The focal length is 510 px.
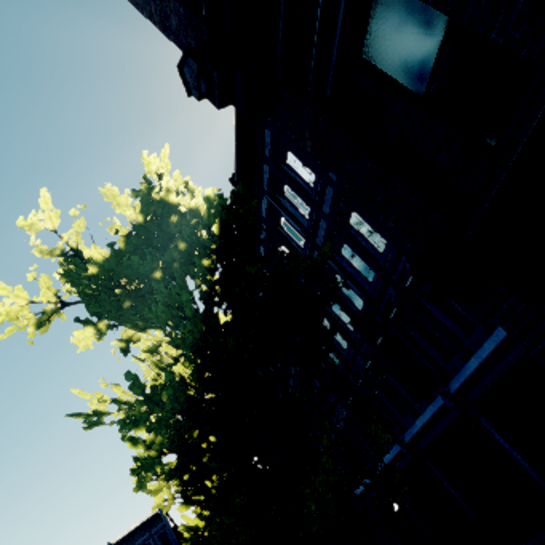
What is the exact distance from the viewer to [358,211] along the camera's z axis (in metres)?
14.2

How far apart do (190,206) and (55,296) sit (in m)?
3.18

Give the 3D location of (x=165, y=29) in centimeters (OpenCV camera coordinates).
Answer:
(-184, -416, 816)

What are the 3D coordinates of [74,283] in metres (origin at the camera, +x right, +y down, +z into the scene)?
(-3.71, 0.17, 9.31)

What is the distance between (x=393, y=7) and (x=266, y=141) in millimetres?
12006

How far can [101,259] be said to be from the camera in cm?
834

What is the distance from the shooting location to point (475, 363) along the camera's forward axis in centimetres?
1331

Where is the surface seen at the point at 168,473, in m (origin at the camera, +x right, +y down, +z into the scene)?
(-1.89, 3.50, 9.44)

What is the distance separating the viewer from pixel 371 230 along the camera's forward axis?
1462 cm

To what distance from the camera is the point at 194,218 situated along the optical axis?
28.2 feet

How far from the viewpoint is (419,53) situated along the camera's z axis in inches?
192

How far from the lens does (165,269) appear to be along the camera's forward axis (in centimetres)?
893

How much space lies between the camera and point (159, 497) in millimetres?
27035

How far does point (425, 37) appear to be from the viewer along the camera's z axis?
472 cm

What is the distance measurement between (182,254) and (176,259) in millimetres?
141
